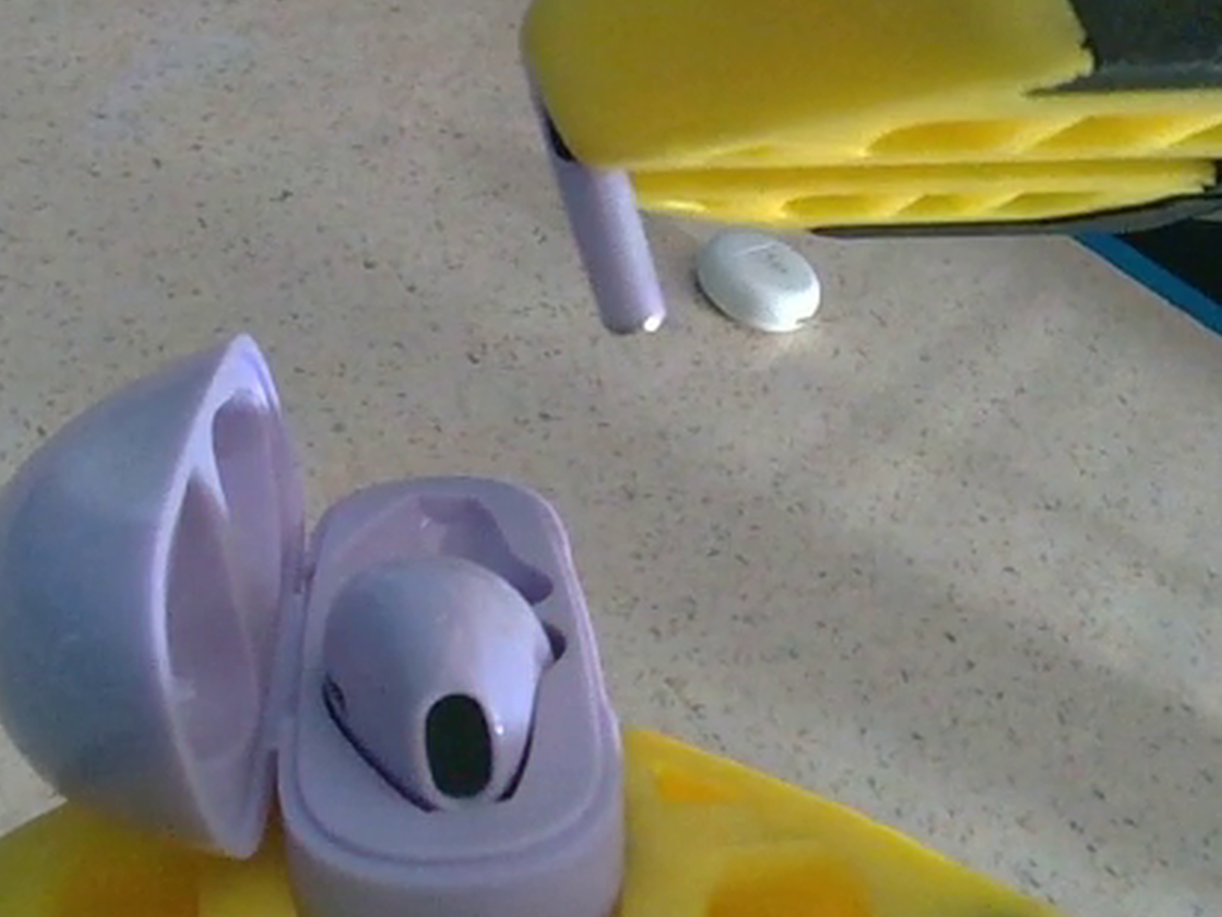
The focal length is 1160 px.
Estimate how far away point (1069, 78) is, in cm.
7.2
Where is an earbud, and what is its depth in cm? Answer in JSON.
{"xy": [436, 655], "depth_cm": 6.2}
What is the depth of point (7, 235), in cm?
36.2
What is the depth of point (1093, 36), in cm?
7.1
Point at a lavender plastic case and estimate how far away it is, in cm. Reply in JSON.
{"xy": [146, 590], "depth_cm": 5.7}
